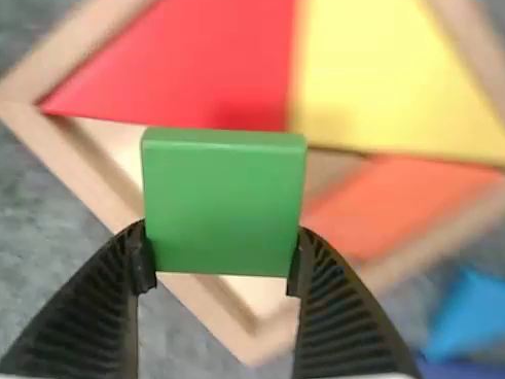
> Ignoring the half of the frame that the yellow triangle at pixel [384, 84] is missing from, which half remains to look at, right or left?
[A] right [B] left
[A] right
> Which side of the yellow triangle at pixel [384, 84], right or left from the camera's view, is nearer to the green square for a hand to reach in?
[A] right [B] left
[B] left
> When a scanner sweeps this picture from top to bottom, does it reach the green square earlier than the yellow triangle at pixel [384, 84]?
[A] yes [B] no
[B] no
